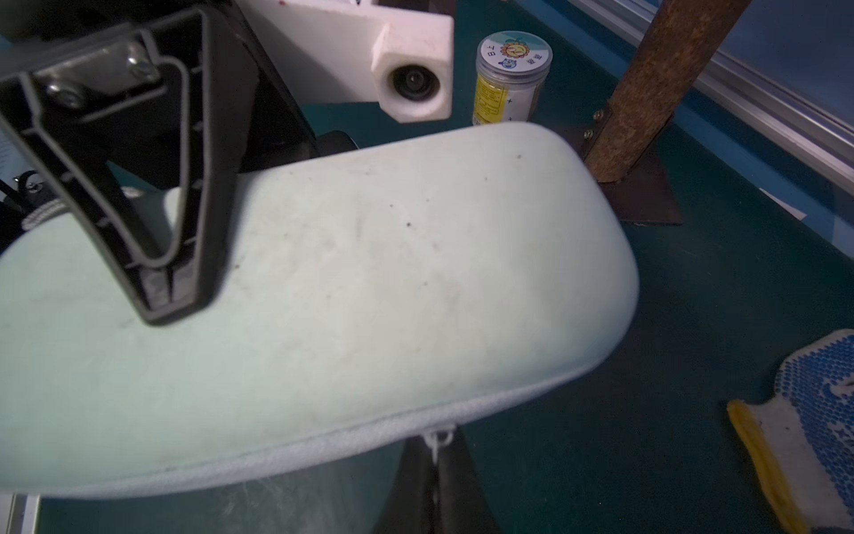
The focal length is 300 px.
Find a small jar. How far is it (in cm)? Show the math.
Location: (508, 78)
Endpoints: (477, 77), (545, 79)
Apparent size = √((545 − 477)² + (79 − 77)²) = 68 px
True size ≈ 7.7 cm
Depth = focal length × true size ÷ apparent size = 300 × 7.7 ÷ 68 = 34.0 cm
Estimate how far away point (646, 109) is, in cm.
26.9
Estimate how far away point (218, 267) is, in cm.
7.8
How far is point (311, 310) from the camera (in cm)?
7.3
